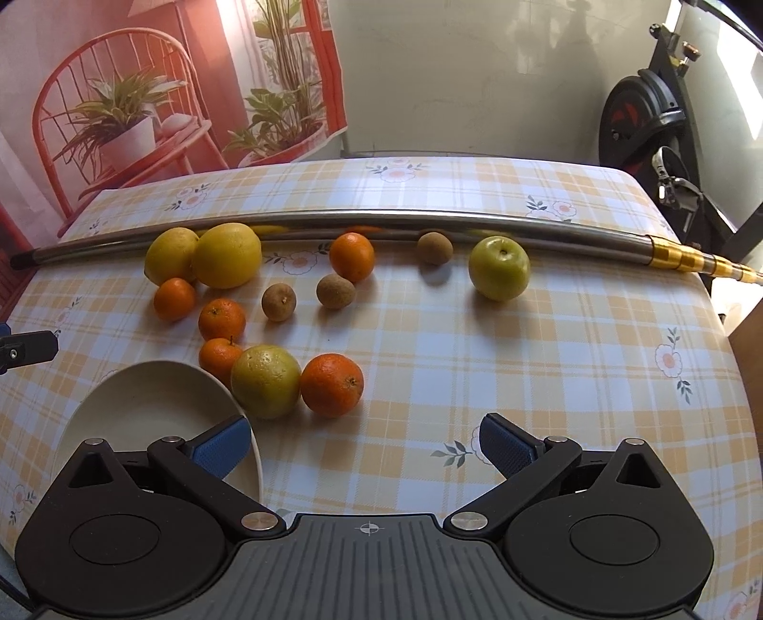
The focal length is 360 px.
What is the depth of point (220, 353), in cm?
23.1
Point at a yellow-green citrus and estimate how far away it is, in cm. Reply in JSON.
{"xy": [266, 382], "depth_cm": 20.5}
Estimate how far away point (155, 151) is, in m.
0.65
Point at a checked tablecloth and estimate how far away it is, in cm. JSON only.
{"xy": [477, 363], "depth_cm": 23.5}
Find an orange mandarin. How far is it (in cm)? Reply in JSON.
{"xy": [332, 385], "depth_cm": 20.5}
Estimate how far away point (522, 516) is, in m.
0.06
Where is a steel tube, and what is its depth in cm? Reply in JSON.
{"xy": [429, 222], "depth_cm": 28.5}
